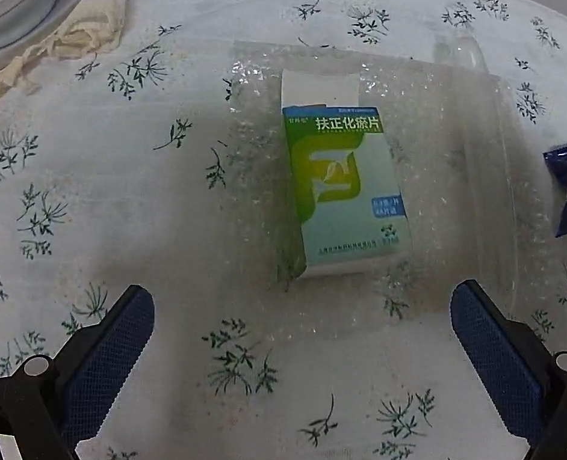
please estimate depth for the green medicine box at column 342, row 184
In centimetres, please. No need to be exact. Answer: Estimated at 16 centimetres.
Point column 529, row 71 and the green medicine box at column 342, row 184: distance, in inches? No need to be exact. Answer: That's roughly 11 inches.
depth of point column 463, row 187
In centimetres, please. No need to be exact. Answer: Looks like 23 centimetres.
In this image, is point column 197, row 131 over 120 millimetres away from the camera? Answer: Yep.
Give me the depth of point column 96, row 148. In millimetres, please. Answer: I'd estimate 205 millimetres.
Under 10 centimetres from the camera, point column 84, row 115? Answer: Nope.
